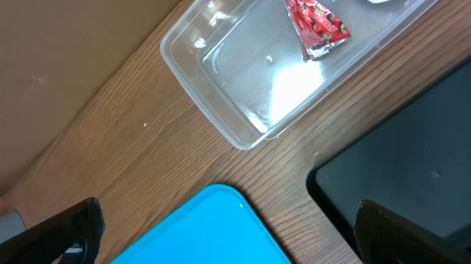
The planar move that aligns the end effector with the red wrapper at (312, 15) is 4.4 inches right and 1.8 inches up.
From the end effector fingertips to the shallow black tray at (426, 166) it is 13.4 inches.
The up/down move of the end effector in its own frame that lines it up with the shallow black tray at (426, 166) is 4.8 inches down.
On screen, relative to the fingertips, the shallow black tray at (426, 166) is higher.
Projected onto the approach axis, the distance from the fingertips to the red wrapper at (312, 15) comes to 12.3 inches.
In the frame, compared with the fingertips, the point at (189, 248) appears lower.
